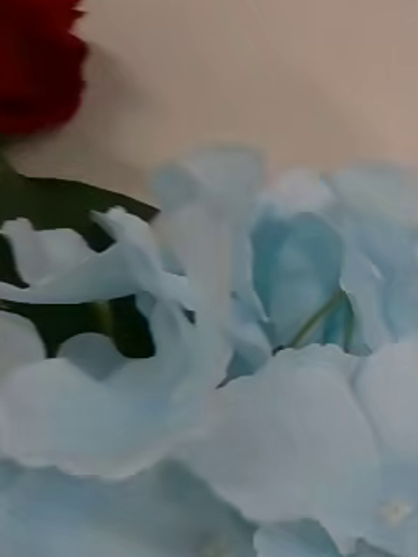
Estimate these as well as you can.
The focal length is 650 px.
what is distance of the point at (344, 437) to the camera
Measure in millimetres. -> about 86 mm
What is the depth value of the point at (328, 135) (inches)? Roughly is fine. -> about 9 in
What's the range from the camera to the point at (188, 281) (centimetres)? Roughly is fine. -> about 11 cm
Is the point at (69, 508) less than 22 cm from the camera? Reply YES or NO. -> YES
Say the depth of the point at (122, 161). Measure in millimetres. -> about 225 mm
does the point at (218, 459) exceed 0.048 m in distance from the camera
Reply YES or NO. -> YES
